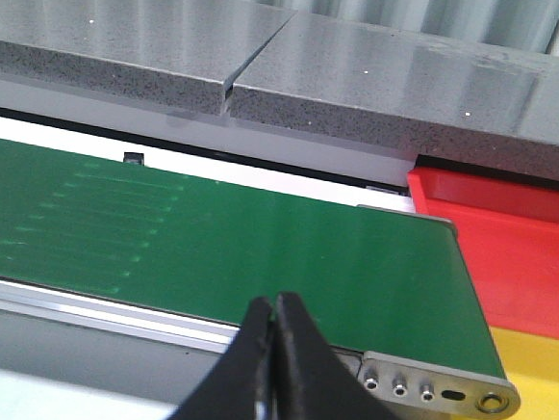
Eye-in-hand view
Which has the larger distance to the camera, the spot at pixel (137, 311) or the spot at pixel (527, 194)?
I think the spot at pixel (527, 194).

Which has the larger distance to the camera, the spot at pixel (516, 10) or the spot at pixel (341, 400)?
I think the spot at pixel (516, 10).

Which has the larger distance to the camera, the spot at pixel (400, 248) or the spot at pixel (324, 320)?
I think the spot at pixel (400, 248).

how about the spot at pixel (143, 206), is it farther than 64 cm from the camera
No.

